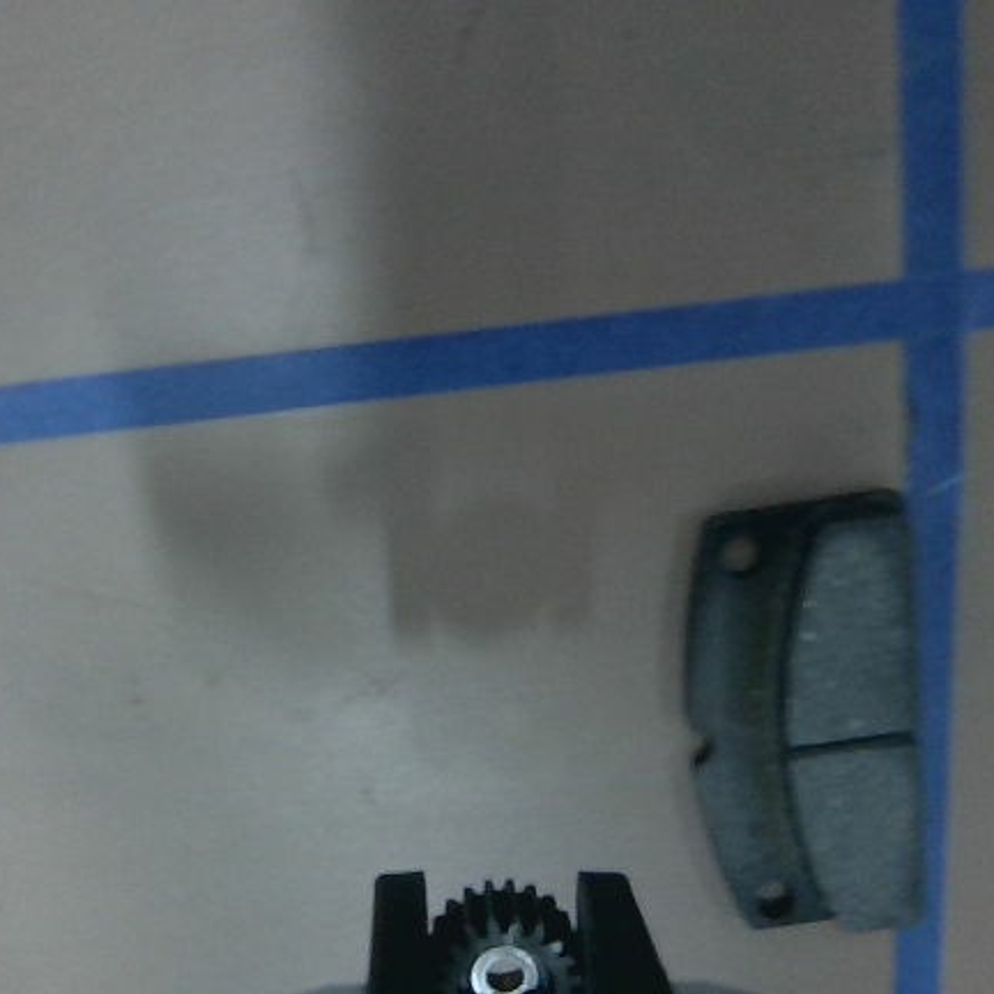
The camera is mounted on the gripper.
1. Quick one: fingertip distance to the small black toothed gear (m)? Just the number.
0.012
